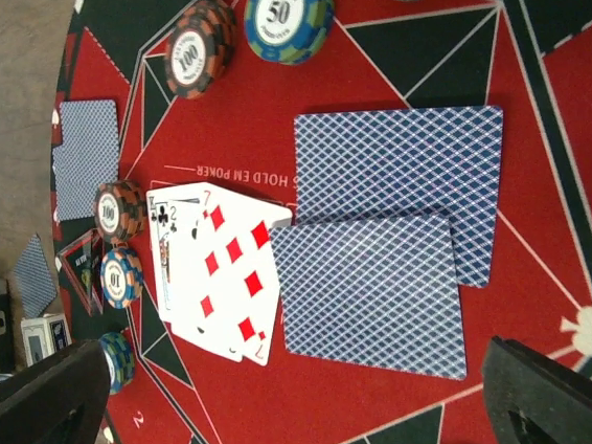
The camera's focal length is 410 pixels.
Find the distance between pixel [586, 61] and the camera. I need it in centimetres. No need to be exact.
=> It's roughly 12 centimetres from the lens.
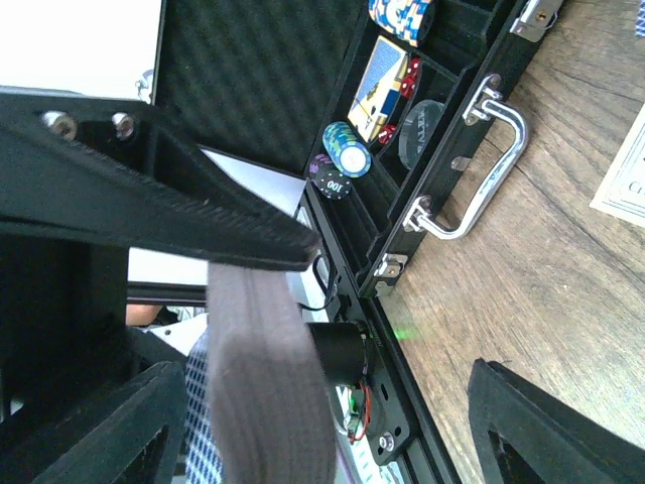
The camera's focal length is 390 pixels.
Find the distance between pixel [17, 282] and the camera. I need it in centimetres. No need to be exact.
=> It's roughly 11 centimetres from the lens.
